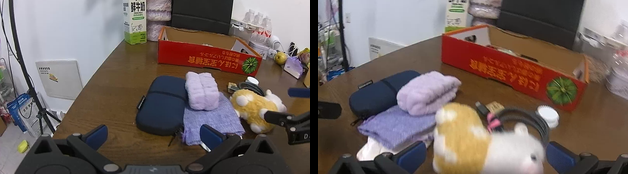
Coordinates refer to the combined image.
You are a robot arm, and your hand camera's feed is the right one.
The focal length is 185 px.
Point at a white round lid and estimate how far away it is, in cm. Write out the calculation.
Position in the image: (548, 115)
Edges: (539, 105), (558, 125)
Size in the image = √((558 - 539)² + (125 - 105)²) = 28 px
Real size ≈ 4.5 cm
Depth = focal length · real size / size in the image = 185 · 4.5 / 28 = 29.7 cm
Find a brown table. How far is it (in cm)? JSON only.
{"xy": [598, 139], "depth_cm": 27.8}
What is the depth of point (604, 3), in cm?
46.4
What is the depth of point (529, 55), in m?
0.548
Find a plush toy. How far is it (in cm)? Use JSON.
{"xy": [486, 148], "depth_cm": 16.5}
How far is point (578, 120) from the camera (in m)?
0.315
